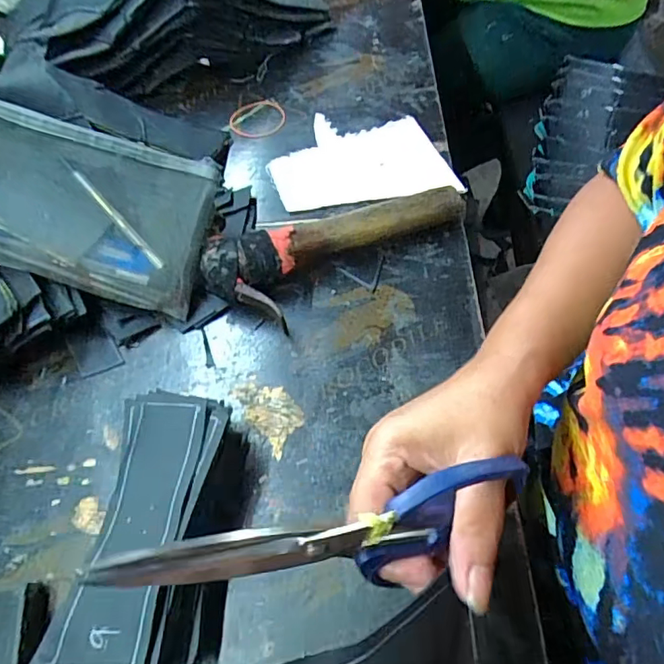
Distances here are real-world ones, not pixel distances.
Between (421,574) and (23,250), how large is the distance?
14.20 inches

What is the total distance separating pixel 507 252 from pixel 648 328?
45.10 inches

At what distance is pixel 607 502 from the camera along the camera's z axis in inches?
11.13

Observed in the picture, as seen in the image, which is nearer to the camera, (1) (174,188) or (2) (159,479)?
(2) (159,479)

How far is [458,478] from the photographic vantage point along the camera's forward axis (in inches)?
9.14

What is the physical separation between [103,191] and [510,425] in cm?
35.4

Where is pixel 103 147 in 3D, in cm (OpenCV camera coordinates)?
(-17.6, -14.3, 42.5)

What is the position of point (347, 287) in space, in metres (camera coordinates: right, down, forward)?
(0.014, -0.036, 0.440)

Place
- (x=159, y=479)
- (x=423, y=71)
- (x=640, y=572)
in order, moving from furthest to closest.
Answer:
(x=423, y=71) > (x=159, y=479) > (x=640, y=572)

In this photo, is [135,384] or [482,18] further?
[482,18]

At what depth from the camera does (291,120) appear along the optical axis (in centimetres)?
56.1

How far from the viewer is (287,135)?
1.791 feet

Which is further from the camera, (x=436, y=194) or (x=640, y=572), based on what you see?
(x=436, y=194)

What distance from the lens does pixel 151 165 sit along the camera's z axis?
0.43 m

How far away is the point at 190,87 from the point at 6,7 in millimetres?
354

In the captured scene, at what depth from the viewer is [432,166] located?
1.697 ft

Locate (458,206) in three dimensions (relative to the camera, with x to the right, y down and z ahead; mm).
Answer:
(109, -107, 449)

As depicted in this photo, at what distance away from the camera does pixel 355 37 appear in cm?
63.4

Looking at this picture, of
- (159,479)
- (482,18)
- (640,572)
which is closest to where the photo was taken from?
(640,572)

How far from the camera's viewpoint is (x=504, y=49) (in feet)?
2.78

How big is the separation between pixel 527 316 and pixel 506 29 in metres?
0.72

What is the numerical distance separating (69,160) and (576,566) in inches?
18.02

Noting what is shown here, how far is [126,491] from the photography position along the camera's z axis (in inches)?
12.92
